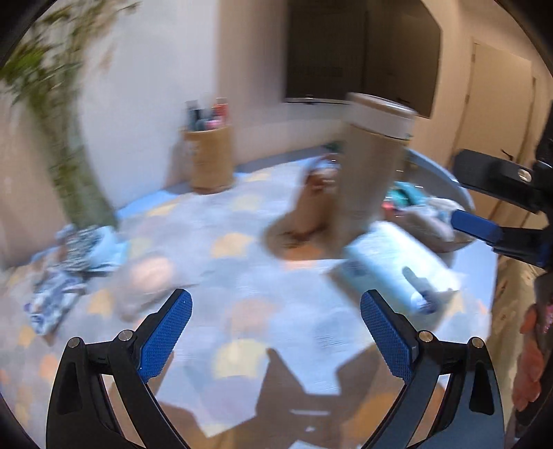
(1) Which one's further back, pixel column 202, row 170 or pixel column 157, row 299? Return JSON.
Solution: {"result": "pixel column 202, row 170"}
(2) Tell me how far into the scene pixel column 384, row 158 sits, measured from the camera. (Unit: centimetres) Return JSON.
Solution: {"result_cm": 17.5}
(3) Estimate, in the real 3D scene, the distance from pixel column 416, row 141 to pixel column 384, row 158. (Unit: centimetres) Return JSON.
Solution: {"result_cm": 122.7}
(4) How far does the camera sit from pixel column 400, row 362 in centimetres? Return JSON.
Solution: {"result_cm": 6.1}
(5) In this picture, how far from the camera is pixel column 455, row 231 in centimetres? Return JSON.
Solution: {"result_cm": 22.2}
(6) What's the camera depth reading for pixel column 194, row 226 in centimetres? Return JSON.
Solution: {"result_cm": 30.2}
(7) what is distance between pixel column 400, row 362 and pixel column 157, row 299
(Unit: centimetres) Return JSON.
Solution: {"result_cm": 23.7}
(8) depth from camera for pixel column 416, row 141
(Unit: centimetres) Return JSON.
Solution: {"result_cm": 100.1}
